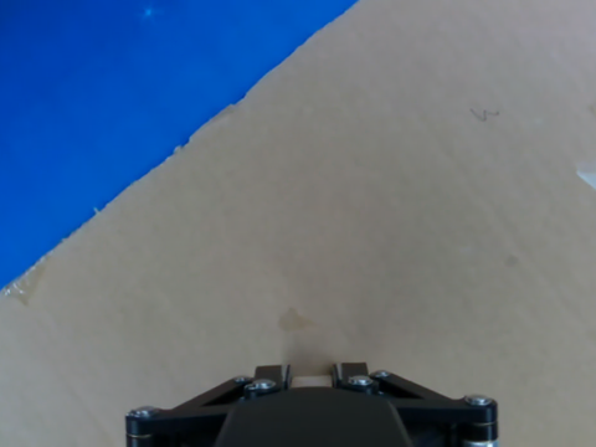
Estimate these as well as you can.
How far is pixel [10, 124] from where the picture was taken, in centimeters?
around 29.6 centimeters

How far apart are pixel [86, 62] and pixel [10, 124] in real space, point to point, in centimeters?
around 5.1 centimeters

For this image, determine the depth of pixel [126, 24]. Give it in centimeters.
around 28.9 centimeters

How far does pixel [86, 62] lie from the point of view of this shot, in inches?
around 11.5 inches

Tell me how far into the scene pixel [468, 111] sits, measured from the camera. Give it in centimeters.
around 26.7 centimeters

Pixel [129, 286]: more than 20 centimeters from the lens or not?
yes

